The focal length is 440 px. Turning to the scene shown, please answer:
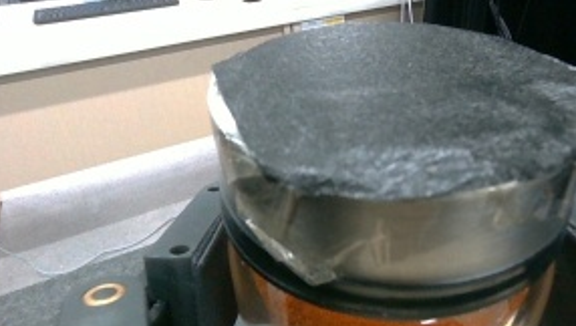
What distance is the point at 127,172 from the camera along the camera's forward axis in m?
2.057

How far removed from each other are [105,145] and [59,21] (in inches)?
16.53

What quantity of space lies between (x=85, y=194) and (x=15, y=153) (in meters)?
0.544

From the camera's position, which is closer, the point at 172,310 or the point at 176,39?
the point at 172,310

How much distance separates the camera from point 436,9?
1087 mm

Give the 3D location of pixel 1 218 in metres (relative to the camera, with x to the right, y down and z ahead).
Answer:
(-1.119, 0.220, 1.849)

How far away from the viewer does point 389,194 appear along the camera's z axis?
0.167 feet

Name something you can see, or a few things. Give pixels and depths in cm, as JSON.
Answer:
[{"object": "dark cap", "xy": [399, 103], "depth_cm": 6.6}]

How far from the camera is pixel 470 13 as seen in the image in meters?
1.039

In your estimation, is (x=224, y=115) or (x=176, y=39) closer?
(x=224, y=115)

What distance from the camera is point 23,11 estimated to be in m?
1.614

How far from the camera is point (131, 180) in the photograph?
6.581ft

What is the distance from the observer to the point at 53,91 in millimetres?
1364

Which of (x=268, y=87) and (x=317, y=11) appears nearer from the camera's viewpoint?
(x=268, y=87)

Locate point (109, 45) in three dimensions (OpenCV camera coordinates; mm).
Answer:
(-512, -342, 1345)

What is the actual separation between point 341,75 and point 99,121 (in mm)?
1509

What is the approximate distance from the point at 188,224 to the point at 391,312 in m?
0.044

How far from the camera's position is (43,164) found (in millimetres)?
1466
